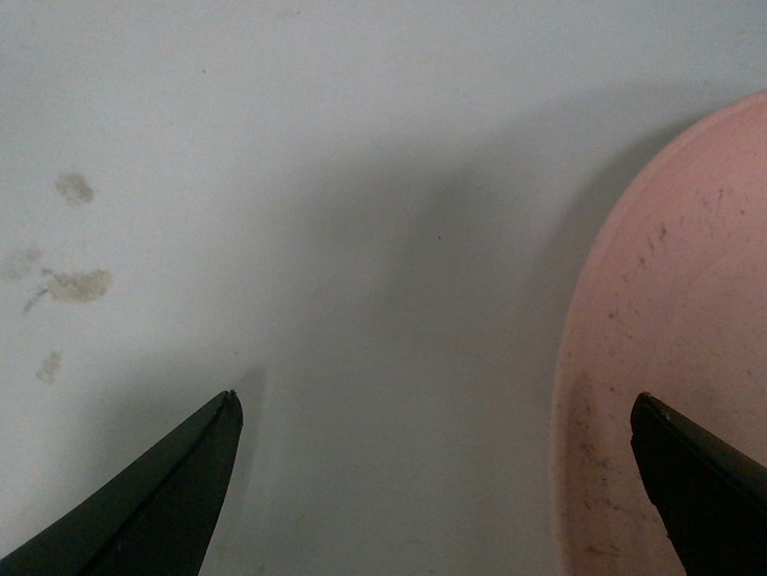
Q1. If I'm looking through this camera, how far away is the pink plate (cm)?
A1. 12.7 centimeters

